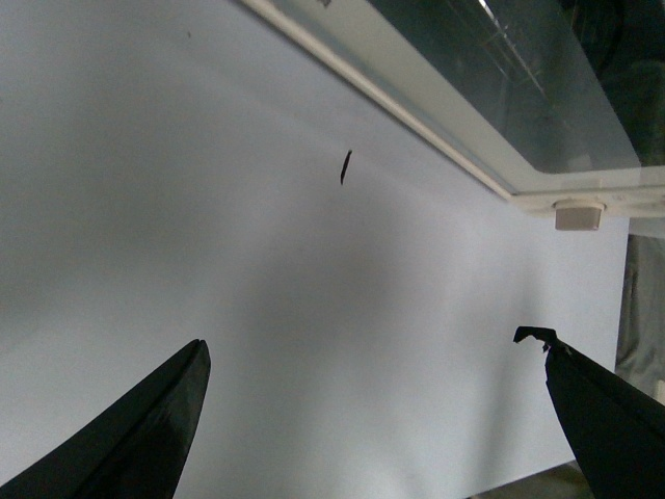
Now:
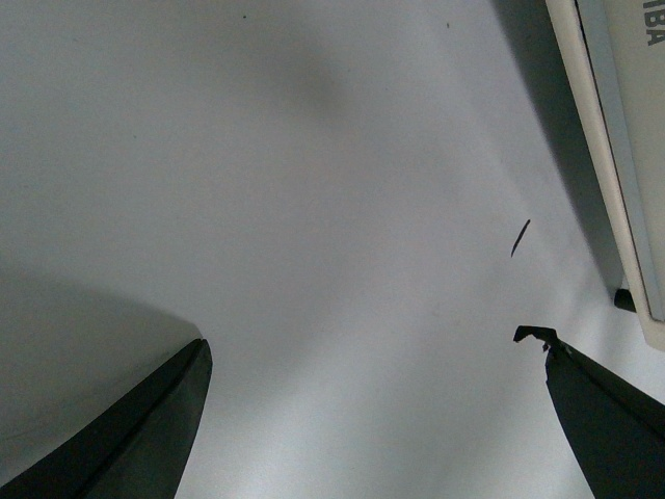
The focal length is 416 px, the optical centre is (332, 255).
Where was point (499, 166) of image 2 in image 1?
[294, 121]
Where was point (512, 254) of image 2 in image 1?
[342, 182]
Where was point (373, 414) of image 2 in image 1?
[239, 334]
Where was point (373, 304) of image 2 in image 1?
[203, 257]
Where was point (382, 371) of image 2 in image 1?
[234, 302]
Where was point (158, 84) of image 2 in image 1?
out of view
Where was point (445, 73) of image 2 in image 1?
[203, 71]
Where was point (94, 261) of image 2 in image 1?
out of view
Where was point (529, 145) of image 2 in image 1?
[323, 93]
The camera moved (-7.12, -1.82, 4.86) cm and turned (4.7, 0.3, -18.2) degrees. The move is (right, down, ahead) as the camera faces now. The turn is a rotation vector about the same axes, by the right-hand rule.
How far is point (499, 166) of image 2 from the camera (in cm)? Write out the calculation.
In image 1: (294, 121)
Lens distortion: small
With the camera's turn undone = (294, 121) rotated by (-4.7, -0.3, 18.2) degrees = (330, 152)
Disparity in x = 330 - 499 = -169 px
Pixels from centre = 330 - 332 = -2 px
Depth = (focal length · move right - pixels from centre · move ahead) / disparity = (416 · (-7.12) - (-2) · 4.86) / (-169) = (-2961.92 - (-9.72)) / (-169) = -2952.2 / (-169) = 17.5 cm
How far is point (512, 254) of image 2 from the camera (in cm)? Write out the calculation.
In image 1: (342, 182)
Lens distortion: small
With the camera's turn undone = (342, 182) rotated by (-4.7, -0.3, 18.2) degrees = (356, 223)
Disparity in x = 356 - 512 = -156 px
Pixels from centre = 356 - 332 = 24 px
Depth = (focal length · move right - pixels from centre · move ahead) / disparity = (416 · (-7.12) - 24 · 4.86) / (-156) = (-2961.92 - 116.64) / (-156) = -3078.56 / (-156) = 19.7 cm
